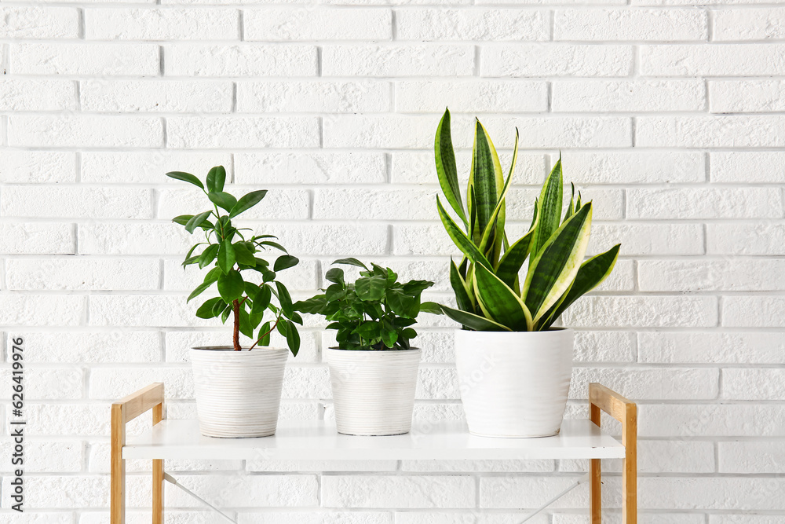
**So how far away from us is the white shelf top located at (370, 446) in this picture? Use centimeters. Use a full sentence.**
From the viewpoint of this photo, the white shelf top located at (370, 446) is 141.7 centimeters away.

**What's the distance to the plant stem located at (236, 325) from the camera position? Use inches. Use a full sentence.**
The depth of the plant stem located at (236, 325) is 59.0 inches.

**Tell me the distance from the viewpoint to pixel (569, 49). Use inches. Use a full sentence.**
In camera coordinates, pixel (569, 49) has a depth of 66.3 inches.

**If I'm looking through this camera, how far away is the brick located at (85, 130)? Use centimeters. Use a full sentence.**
The brick located at (85, 130) appears at a camera distance of 167.8 centimeters.

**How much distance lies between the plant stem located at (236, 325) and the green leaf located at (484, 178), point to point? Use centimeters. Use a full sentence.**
The green leaf located at (484, 178) lies at a distance from the plant stem located at (236, 325) of about 43.8 centimeters.

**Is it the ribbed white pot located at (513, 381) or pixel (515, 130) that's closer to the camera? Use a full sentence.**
Measured from the camera, the closer of the ribbed white pot located at (513, 381) and pixel (515, 130) is the ribbed white pot located at (513, 381).

